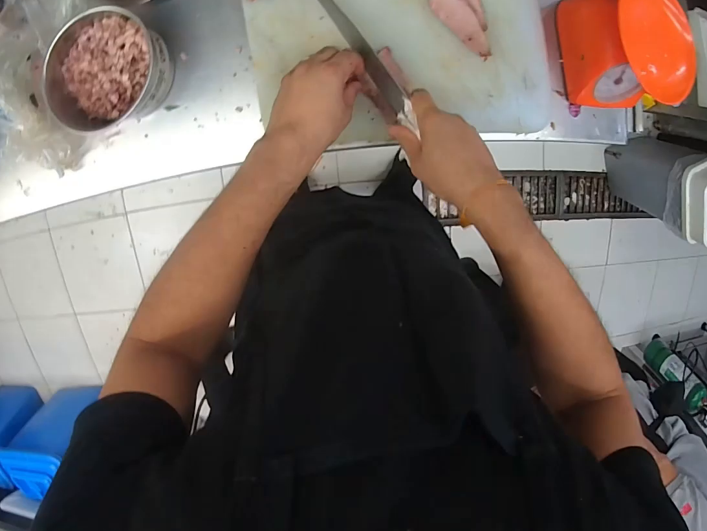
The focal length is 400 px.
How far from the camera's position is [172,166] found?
0.495 m

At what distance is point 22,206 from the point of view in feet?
1.572

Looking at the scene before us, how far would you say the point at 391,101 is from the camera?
436mm

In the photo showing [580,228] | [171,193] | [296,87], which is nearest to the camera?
[296,87]

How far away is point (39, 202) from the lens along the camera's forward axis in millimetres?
484

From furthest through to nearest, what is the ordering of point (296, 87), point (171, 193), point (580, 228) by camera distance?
point (580, 228)
point (171, 193)
point (296, 87)

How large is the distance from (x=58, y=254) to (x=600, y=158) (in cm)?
229.7

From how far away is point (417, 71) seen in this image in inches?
17.94

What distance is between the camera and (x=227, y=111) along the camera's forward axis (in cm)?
47.4

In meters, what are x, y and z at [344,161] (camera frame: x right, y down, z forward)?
(-0.025, -0.360, 1.352)

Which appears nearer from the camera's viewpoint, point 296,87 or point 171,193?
point 296,87

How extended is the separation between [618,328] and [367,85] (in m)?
1.913

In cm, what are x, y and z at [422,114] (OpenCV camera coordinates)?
(7.4, -15.3, 38.4)

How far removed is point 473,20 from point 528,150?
112.6cm

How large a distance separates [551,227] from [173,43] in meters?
1.524

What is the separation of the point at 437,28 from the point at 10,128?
0.597 meters

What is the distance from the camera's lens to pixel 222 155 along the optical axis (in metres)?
0.495

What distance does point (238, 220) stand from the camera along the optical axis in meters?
0.360

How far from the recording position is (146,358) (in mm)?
313

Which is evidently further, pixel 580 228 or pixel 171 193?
pixel 580 228

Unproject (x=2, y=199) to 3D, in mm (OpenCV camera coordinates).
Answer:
(-583, -126, 469)

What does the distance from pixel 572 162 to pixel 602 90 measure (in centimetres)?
111.2
